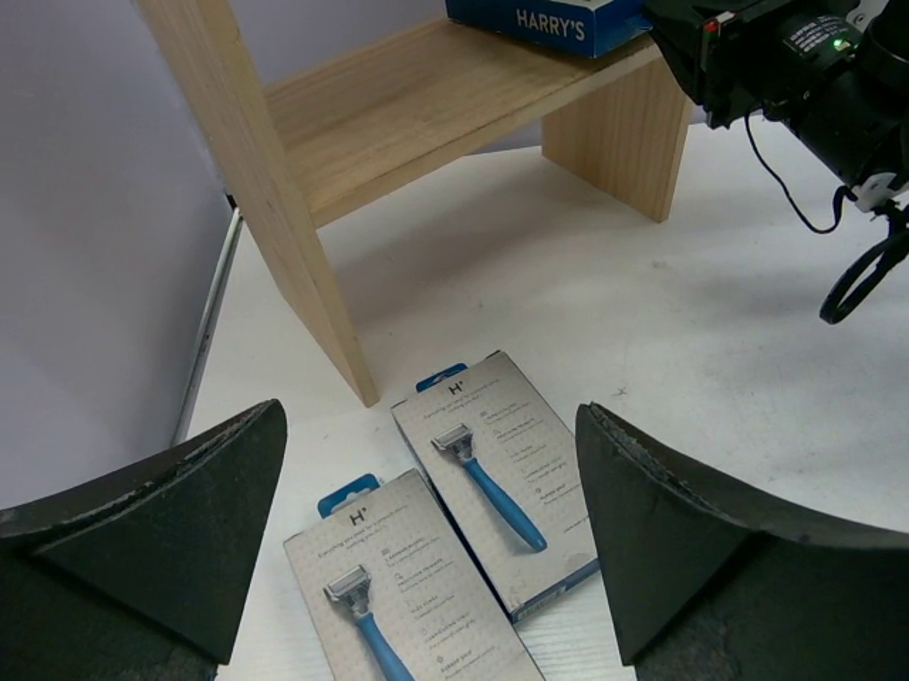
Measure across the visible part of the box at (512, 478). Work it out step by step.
Real size ≈ 18.9 cm
Opposite edges: (453, 375), (574, 585)
Size in the image = √((574 − 453)² + (585 − 375)²) = 242 px
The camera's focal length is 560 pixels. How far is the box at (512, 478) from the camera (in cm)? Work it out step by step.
Depth = focal length × real size ÷ size in the image = 560 × 18.9 ÷ 242 = 43.7 cm
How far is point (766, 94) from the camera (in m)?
0.342
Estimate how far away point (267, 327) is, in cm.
59.6
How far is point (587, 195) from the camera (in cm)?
66.9
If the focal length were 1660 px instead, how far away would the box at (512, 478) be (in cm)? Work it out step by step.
Depth = focal length × real size ÷ size in the image = 1660 × 18.9 ÷ 242 = 129.6 cm
